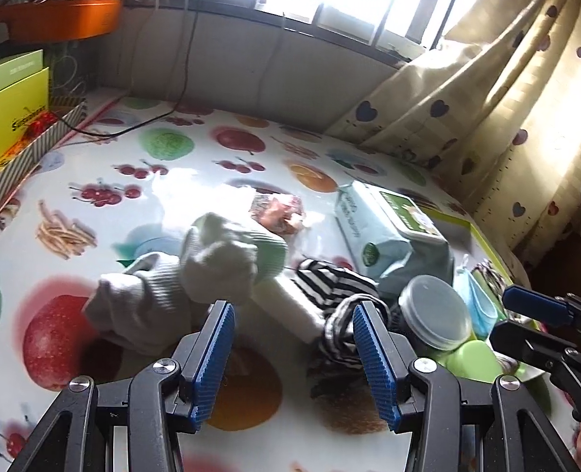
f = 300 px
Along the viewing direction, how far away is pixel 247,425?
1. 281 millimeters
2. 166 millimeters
2
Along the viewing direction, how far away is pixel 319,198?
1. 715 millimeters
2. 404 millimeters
2
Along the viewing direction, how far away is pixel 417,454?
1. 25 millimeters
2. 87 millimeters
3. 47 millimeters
3
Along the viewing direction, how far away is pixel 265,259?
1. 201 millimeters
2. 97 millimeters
1
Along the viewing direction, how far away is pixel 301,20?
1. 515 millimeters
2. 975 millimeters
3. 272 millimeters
1
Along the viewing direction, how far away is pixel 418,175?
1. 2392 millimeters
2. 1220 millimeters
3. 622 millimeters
3
